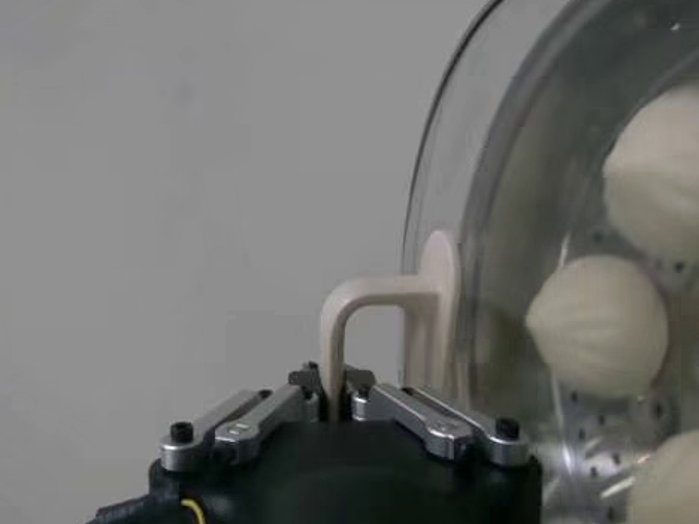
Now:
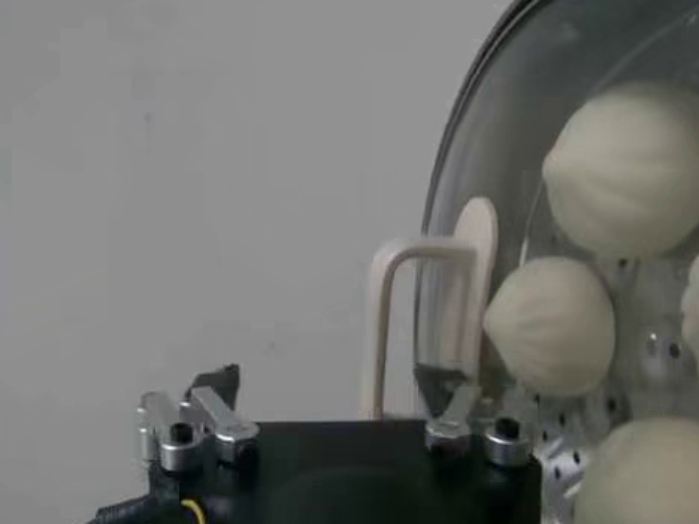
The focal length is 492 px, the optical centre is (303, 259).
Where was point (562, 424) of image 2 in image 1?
[601, 425]
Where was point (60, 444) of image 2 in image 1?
[89, 417]
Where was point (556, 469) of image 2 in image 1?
[592, 469]
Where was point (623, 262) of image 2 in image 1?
[680, 266]
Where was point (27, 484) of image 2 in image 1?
[57, 454]
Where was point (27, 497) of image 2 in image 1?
[57, 467]
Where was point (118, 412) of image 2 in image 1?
[147, 389]
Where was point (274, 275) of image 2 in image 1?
[304, 259]
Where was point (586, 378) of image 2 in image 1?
[633, 380]
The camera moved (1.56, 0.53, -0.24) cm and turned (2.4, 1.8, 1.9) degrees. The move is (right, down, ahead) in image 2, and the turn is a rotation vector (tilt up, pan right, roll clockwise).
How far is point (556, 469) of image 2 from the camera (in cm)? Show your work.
Match in image 1: (592, 469)
Lens distortion: small
Without the rotation = (592, 469) rotated by (-2.4, -1.8, -1.9) degrees = (584, 480)
Disparity in x = 584 - 556 = 28 px
Pixels from centre = 584 - 303 = 281 px
Depth = (focal length * move right - pixels from centre * move ahead) / disparity = (492 * 1.56 - 281 * (-0.24)) / 28 = (767.52 - (-67.44)) / 28 = 834.96 / 28 = 29.8 cm
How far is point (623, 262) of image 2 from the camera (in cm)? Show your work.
Match in image 1: (680, 266)
Lens distortion: small
Without the rotation = (680, 266) rotated by (-2.4, -1.8, -1.9) degrees = (657, 274)
Disparity in x = 657 - 623 = 34 px
Pixels from centre = 657 - 303 = 354 px
Depth = (focal length * move right - pixels from centre * move ahead) / disparity = (492 * 1.56 - 354 * (-0.24)) / 34 = (767.52 - (-84.96)) / 34 = 852.48 / 34 = 25.1 cm
